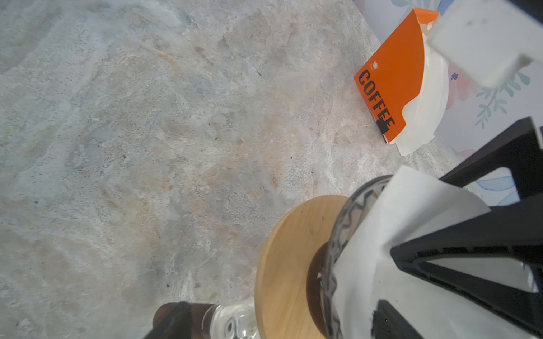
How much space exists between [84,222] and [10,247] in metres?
0.046

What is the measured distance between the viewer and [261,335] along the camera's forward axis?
0.437 ft

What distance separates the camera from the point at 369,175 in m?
0.366

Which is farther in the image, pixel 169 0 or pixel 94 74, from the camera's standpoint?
pixel 169 0

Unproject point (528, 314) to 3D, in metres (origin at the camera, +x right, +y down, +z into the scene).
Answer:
(0.114, 0.060, 0.100)

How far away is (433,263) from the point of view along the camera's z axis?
0.125m

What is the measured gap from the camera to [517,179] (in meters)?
0.123

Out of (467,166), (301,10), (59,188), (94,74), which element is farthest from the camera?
(301,10)

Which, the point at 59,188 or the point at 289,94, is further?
the point at 289,94

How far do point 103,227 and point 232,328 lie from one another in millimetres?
154

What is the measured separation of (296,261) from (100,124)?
8.94 inches

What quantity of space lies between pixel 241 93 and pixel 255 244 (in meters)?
0.181

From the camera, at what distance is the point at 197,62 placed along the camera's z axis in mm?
309

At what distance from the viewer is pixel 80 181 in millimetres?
225

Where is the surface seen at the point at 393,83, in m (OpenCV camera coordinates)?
(0.185, -0.121, 0.357)

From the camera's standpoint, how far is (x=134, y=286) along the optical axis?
8.46 inches

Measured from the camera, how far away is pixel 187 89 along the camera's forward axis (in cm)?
29.3

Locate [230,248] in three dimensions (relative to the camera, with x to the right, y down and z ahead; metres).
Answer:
(-0.043, 0.078, 0.255)

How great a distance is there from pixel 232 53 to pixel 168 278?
0.268 meters

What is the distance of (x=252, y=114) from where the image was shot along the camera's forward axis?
0.317m

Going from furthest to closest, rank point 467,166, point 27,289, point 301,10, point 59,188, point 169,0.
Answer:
1. point 301,10
2. point 169,0
3. point 59,188
4. point 27,289
5. point 467,166

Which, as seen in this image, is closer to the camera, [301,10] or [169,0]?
[169,0]

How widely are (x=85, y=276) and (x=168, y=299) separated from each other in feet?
0.223
